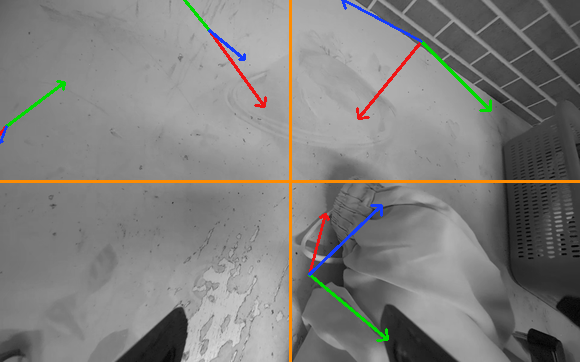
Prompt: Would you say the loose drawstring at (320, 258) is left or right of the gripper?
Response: right

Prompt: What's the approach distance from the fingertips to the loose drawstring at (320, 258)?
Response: around 4.4 inches

